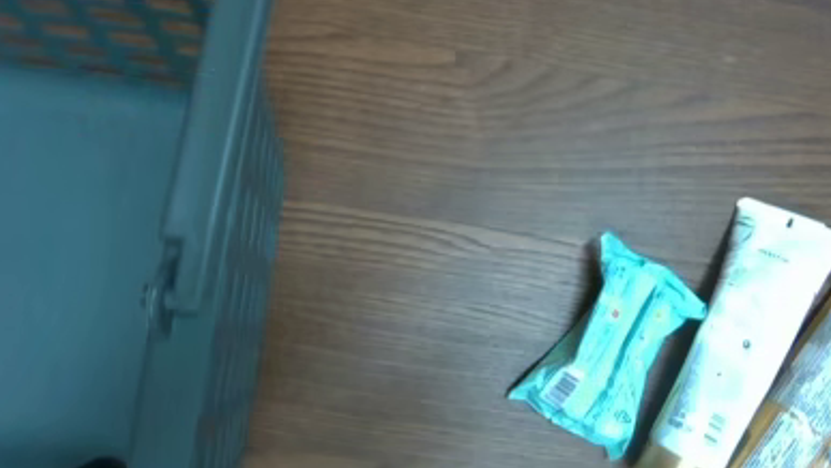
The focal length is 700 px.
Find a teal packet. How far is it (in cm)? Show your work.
Location: (582, 387)
Edge pixels: (564, 428), (660, 265)
Apparent size = √((660 − 564)² + (428 − 265)²) = 189 px
Real size ≈ 12.2 cm
Depth = focal length × real size ÷ apparent size = 700 × 12.2 ÷ 189 = 45.2 cm
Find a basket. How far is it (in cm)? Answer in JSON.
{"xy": [44, 149], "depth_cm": 45.1}
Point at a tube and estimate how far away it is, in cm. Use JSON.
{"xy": [786, 247], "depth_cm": 46.3}
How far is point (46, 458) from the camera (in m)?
0.427
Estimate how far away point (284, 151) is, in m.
0.465
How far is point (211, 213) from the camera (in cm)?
19.3
